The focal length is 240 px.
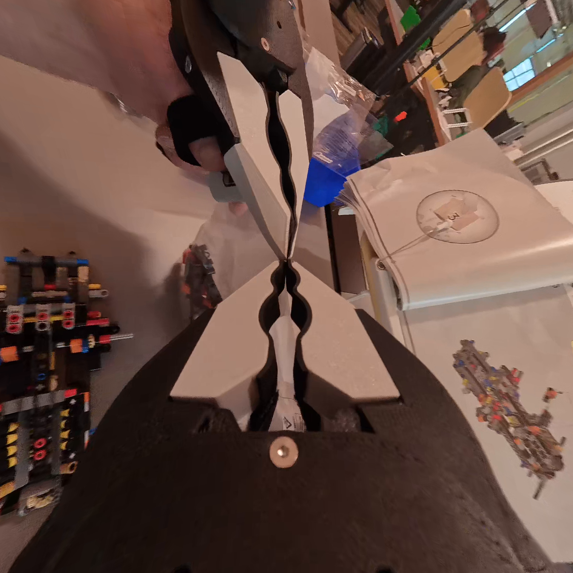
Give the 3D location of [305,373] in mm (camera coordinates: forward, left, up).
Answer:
(71, -6, -26)

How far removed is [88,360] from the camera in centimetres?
22.7

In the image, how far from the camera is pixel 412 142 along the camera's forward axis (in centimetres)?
210.1

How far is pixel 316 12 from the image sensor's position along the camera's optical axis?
32.13 inches

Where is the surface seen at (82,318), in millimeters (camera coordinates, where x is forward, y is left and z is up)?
(215, 183, -29)

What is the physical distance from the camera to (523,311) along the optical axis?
0.255 m

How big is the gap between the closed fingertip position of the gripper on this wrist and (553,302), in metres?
0.300

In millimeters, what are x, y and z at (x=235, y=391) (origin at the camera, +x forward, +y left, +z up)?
(66, 14, -29)

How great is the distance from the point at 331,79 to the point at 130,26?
37.3cm

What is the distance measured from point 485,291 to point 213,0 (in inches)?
12.03

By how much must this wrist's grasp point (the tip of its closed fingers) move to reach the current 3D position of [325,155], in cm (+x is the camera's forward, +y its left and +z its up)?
(22.4, -6.0, 19.1)

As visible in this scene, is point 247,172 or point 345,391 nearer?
point 345,391

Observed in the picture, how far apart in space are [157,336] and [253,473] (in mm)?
272

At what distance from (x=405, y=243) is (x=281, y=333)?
0.696ft

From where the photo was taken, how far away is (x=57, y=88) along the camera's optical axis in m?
0.280

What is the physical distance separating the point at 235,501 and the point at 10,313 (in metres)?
0.255

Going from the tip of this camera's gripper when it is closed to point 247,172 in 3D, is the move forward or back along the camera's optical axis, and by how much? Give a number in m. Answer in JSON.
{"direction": "back", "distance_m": 0.030}

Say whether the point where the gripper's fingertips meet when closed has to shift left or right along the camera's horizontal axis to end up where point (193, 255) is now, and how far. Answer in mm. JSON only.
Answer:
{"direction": "left", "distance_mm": 95}

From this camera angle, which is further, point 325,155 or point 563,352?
point 325,155

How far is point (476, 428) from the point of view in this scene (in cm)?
24.1

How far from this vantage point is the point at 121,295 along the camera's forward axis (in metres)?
0.266

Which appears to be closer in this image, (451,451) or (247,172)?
(451,451)

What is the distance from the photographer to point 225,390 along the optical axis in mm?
65

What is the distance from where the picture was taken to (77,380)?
0.220m

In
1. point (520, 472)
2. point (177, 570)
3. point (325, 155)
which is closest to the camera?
point (177, 570)

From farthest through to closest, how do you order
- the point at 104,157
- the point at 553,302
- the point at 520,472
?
the point at 104,157
the point at 553,302
the point at 520,472

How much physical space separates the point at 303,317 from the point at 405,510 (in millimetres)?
67
